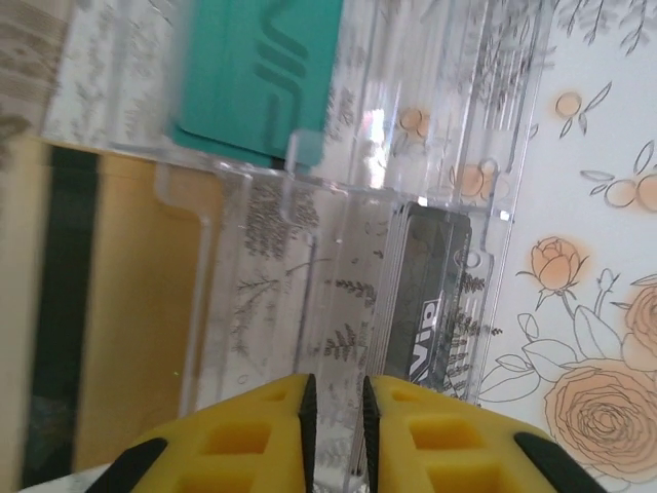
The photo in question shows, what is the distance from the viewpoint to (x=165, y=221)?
115 millimetres

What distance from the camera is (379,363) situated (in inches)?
4.84

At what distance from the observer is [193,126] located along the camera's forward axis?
10.1cm

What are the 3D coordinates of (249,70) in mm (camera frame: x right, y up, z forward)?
(-23, 49, 111)

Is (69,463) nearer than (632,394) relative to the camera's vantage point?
Yes

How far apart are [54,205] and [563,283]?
0.539ft

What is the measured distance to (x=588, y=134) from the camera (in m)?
0.143

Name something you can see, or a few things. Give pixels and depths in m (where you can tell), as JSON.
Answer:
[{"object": "teal credit card", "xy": [257, 71], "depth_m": 0.112}, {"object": "clear plastic tray", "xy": [339, 258]}]

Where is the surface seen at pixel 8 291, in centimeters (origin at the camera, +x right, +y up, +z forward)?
(-8.0, -1.1, 9.8)

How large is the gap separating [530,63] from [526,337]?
105 millimetres

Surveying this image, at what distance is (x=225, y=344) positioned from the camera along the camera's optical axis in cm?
21.9

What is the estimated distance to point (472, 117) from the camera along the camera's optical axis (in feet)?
0.526

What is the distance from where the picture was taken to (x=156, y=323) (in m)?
0.119

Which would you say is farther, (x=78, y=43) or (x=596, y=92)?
(x=78, y=43)

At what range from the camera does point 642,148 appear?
0.447ft

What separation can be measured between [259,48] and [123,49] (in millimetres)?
199

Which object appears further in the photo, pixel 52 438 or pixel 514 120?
pixel 514 120
